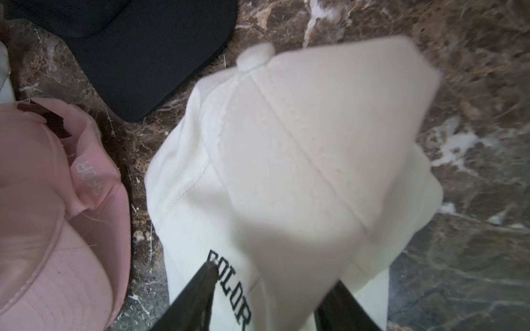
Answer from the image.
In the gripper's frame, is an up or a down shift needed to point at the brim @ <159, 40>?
up
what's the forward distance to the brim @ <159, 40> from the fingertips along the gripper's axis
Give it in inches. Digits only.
4.4
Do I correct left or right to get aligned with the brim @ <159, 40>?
left
